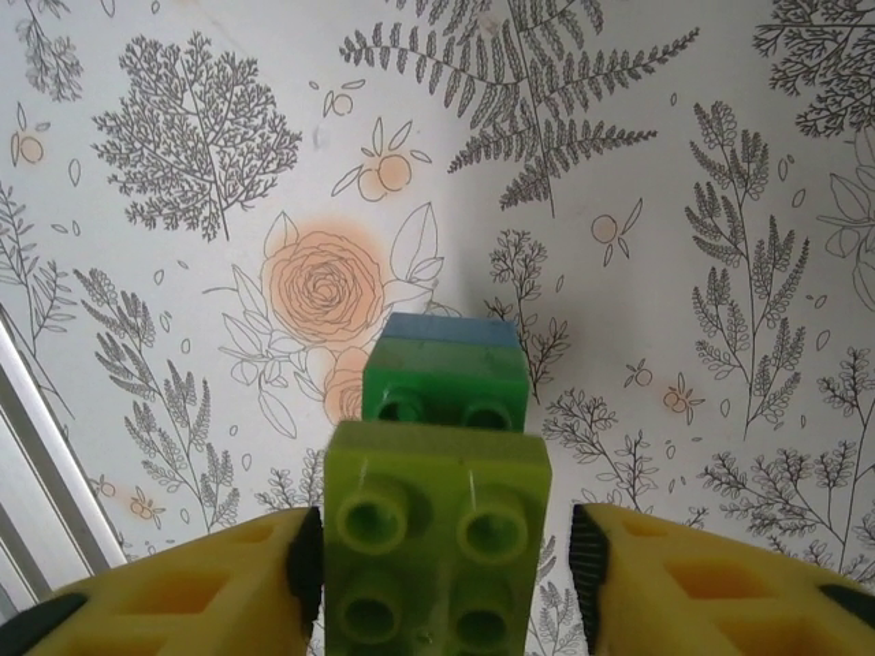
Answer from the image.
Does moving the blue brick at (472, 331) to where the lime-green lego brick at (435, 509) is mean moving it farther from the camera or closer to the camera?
Closer
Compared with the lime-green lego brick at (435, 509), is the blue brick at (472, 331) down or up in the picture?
Up
